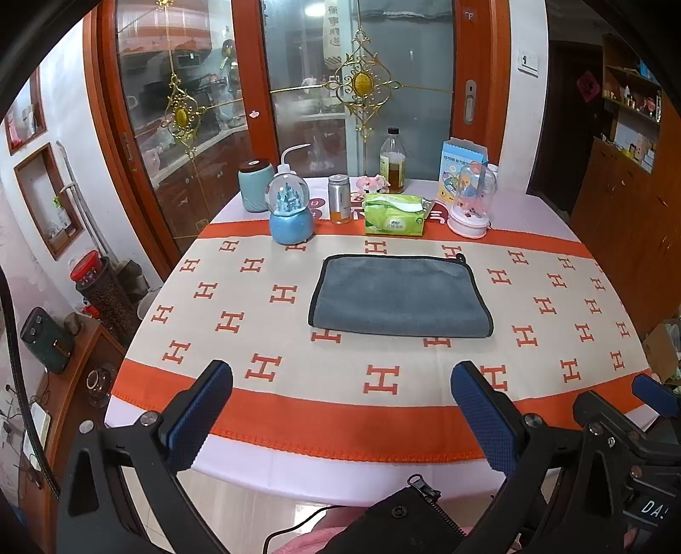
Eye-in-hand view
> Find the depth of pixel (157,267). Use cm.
125.1
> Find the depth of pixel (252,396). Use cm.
33.9
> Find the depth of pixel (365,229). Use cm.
58.8
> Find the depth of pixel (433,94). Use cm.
64.2
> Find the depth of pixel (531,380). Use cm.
31.6
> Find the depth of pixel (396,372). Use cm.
35.7
